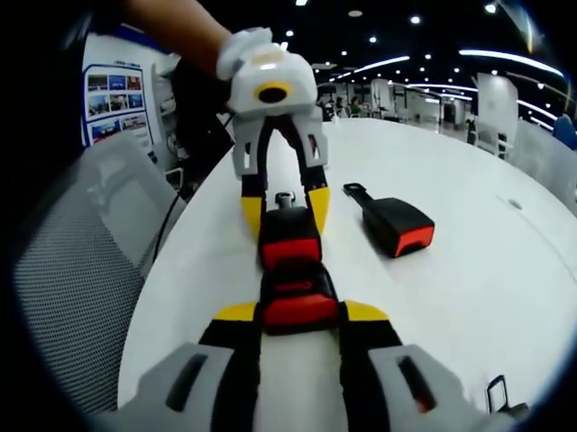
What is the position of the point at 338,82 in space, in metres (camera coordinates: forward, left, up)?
(4.983, -1.432, 4.641)

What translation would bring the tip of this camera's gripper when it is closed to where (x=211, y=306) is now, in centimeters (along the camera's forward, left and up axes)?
(0.8, 7.3, -0.8)

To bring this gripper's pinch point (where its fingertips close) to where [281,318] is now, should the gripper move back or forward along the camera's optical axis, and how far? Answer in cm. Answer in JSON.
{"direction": "back", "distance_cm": 2.4}

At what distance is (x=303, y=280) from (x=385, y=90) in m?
6.675

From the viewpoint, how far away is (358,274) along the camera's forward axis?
14.6 centimetres

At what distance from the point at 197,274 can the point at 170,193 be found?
0.691 ft

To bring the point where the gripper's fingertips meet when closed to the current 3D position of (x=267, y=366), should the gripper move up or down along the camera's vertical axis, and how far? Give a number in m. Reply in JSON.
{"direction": "down", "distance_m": 0.028}

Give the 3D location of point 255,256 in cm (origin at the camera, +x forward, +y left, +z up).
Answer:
(18.0, 3.9, -3.4)

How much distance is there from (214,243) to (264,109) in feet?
0.502

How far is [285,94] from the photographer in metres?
0.127

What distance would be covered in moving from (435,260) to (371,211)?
8.2cm

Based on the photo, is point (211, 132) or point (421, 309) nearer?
point (421, 309)

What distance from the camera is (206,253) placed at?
191 mm

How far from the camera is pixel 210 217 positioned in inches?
10.11

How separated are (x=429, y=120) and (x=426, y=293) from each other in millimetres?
6292

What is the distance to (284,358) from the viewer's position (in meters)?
0.096

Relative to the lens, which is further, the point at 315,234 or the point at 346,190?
the point at 346,190

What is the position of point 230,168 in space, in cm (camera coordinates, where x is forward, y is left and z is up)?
(45.7, 16.7, 13.6)

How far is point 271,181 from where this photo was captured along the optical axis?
0.339 metres

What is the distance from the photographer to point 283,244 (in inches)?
5.63

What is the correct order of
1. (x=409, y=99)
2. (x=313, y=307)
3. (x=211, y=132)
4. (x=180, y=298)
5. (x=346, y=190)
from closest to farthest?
(x=313, y=307), (x=180, y=298), (x=346, y=190), (x=211, y=132), (x=409, y=99)

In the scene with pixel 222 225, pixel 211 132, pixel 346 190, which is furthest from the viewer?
pixel 211 132

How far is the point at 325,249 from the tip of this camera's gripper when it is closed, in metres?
0.066

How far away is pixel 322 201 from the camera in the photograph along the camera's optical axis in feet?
0.596

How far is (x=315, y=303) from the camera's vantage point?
4.04 inches

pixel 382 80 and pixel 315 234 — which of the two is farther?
pixel 382 80

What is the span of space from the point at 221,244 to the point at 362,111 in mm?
5959
